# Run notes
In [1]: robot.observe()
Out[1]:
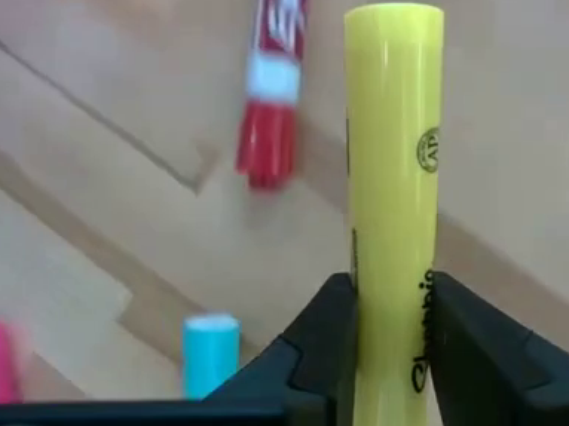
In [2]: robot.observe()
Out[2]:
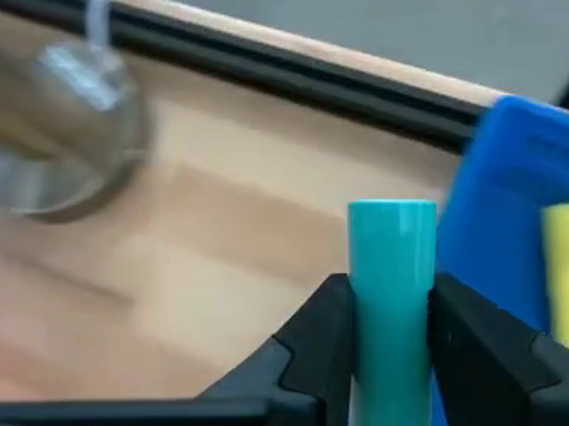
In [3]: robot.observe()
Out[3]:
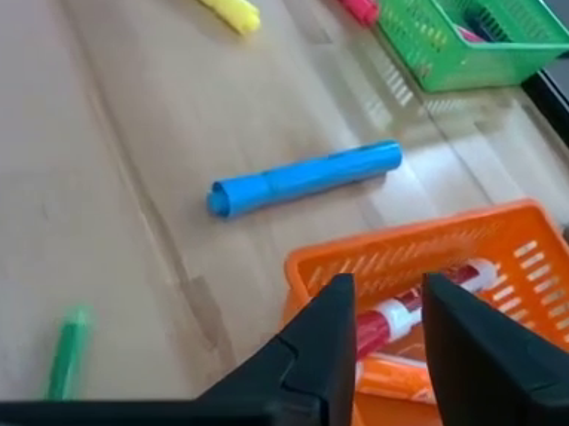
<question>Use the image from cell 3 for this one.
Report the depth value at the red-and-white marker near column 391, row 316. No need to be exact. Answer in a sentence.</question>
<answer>The depth of the red-and-white marker near column 391, row 316 is 20 centimeters.</answer>
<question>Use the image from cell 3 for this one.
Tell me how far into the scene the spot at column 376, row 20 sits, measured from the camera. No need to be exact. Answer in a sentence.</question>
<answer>Relative to the camera, the spot at column 376, row 20 sits at a depth of 38 centimeters.</answer>
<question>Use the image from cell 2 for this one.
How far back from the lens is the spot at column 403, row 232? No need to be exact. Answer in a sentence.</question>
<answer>Measured from the camera, the spot at column 403, row 232 is 10 centimeters away.</answer>
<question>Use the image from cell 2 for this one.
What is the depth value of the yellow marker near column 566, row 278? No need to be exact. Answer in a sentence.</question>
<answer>The estimated depth of the yellow marker near column 566, row 278 from the camera is 19 centimeters.</answer>
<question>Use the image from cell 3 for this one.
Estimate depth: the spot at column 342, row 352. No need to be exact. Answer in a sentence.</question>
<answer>The depth of the spot at column 342, row 352 is 7 centimeters.</answer>
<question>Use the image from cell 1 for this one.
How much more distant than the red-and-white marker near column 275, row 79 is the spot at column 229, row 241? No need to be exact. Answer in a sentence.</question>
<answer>The spot at column 229, row 241 sits deeper in the scene than the red-and-white marker near column 275, row 79, by 3 centimeters.</answer>
